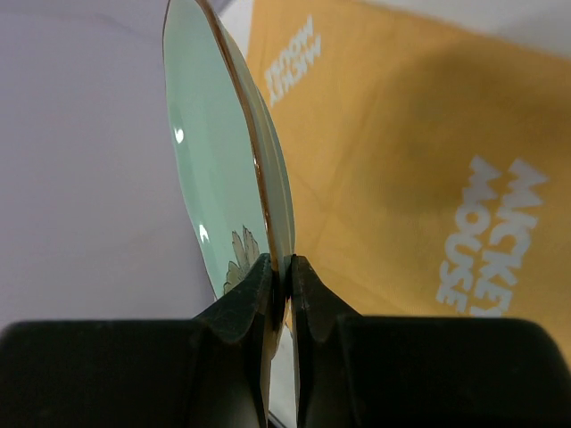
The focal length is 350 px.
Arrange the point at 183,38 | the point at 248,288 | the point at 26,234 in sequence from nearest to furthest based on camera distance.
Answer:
the point at 248,288 < the point at 183,38 < the point at 26,234

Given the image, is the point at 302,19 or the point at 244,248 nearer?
the point at 244,248

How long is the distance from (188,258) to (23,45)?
1.656ft

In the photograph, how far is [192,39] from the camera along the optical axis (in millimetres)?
173

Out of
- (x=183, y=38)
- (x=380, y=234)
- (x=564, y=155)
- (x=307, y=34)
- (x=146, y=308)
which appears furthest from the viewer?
(x=146, y=308)

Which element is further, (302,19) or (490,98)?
(302,19)

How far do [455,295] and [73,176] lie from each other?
0.677 metres

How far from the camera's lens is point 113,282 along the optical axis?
0.708 m

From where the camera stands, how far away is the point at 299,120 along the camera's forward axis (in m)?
0.447

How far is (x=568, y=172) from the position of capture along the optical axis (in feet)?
0.703

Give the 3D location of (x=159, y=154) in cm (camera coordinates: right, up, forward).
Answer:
(-26.5, 12.5, 75.4)

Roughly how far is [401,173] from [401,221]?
4.4 centimetres

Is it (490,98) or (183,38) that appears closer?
(183,38)

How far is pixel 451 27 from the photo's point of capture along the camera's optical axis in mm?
270

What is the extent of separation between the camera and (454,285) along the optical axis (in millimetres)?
283

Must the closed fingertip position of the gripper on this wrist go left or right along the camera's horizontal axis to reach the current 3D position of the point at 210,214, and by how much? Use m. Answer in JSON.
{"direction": "left", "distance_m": 0.050}

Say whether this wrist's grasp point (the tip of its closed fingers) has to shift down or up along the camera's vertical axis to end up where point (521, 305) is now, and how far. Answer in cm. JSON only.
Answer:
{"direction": "down", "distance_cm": 4.4}

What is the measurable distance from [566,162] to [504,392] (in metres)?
0.248

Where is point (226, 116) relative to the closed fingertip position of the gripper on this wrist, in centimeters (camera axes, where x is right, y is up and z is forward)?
(-2.8, 6.8, 2.3)

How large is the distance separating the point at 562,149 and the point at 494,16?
10.5cm

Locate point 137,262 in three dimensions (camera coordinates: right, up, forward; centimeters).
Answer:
(-30.2, -10.4, 73.2)

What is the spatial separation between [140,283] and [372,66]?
62.6 cm

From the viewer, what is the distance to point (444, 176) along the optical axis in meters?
0.284

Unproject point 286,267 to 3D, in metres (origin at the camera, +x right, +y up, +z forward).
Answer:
(0.002, -0.020, 0.129)

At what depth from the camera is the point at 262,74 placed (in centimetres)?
51.5

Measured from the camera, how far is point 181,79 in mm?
211

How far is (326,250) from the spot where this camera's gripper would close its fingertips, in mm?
276
